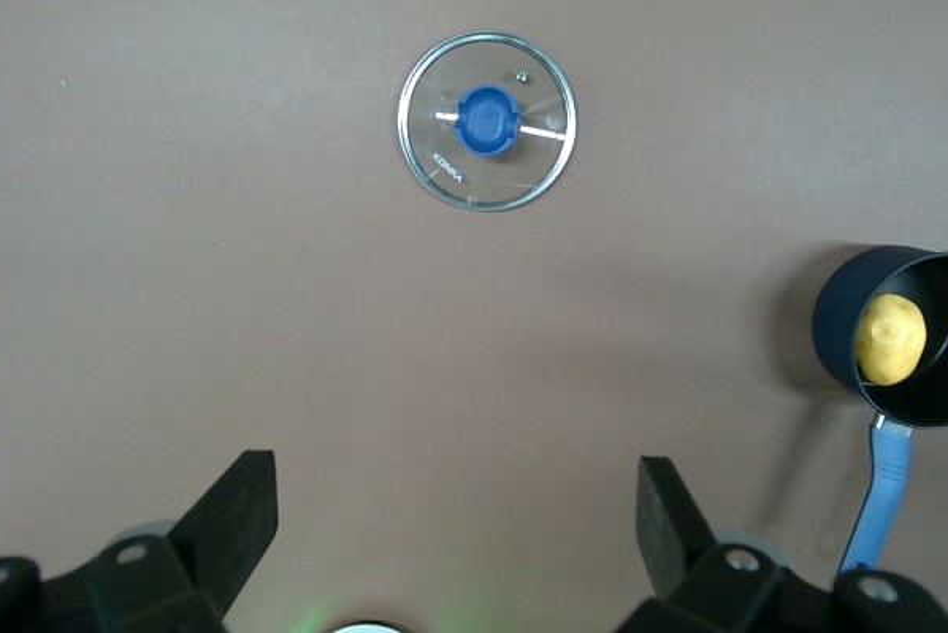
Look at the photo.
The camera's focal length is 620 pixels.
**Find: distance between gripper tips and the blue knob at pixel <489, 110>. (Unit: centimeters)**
approx 42.8 centimeters

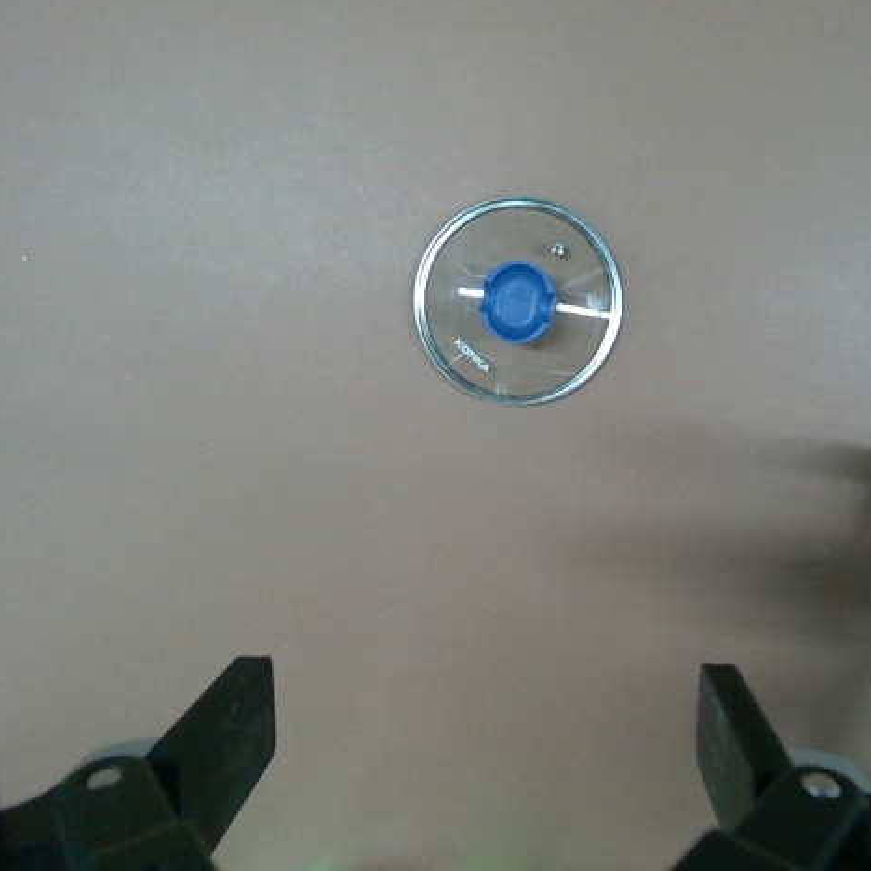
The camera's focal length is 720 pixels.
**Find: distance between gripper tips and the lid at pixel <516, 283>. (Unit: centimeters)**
approx 42.3 centimeters

